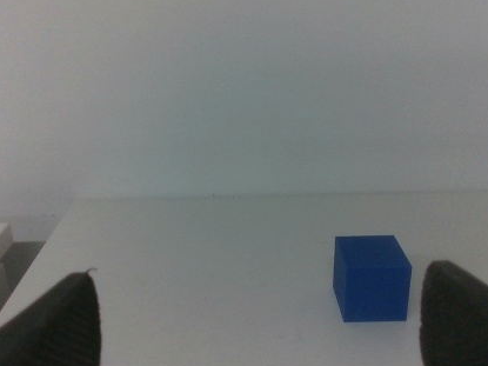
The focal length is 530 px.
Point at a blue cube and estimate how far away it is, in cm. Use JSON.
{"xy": [372, 263], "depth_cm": 41.7}
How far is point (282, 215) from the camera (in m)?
0.60
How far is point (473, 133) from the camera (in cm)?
62.9
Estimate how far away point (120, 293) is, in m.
0.47
